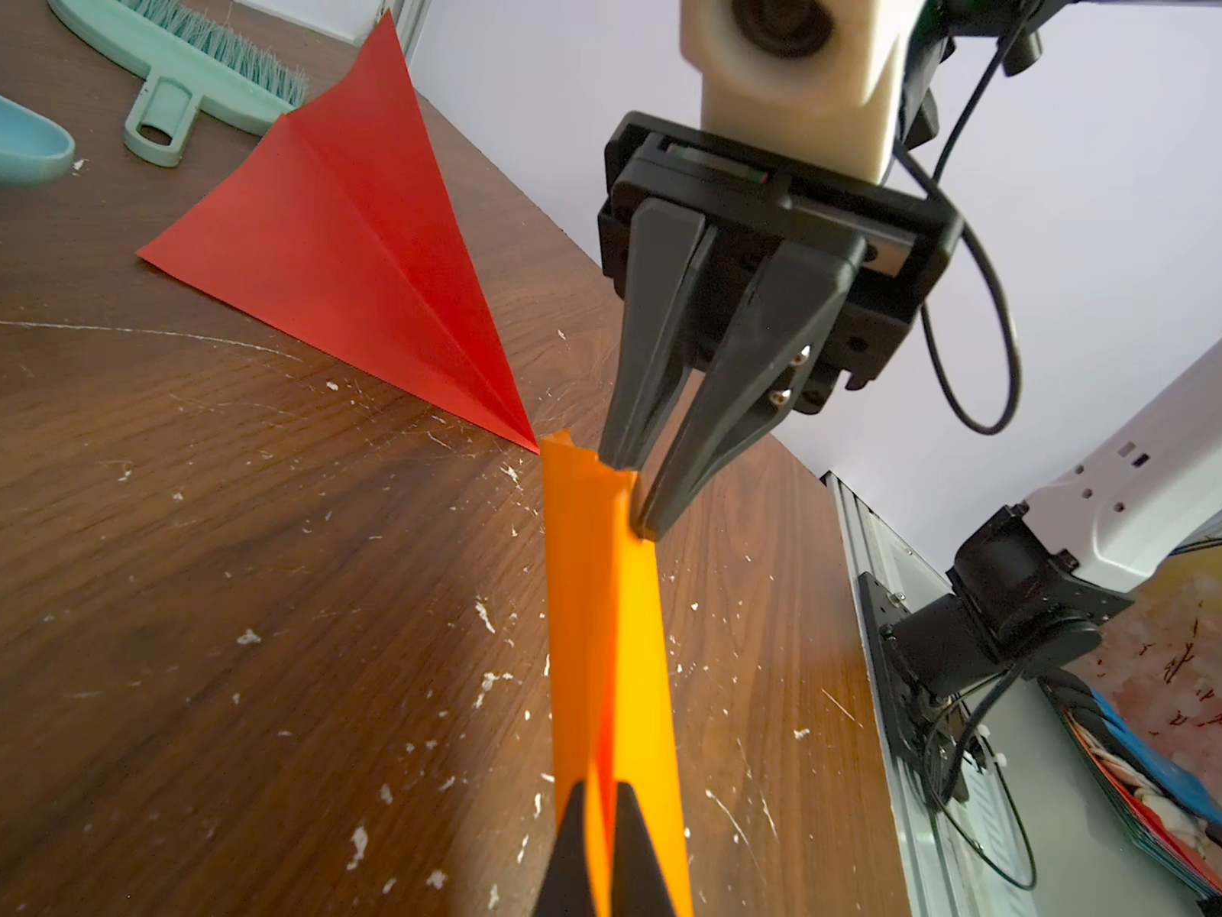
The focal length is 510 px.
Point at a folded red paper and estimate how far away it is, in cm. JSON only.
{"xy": [353, 238], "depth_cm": 30.4}
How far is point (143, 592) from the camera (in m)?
0.14
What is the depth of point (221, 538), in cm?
16.4
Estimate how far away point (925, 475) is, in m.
0.65
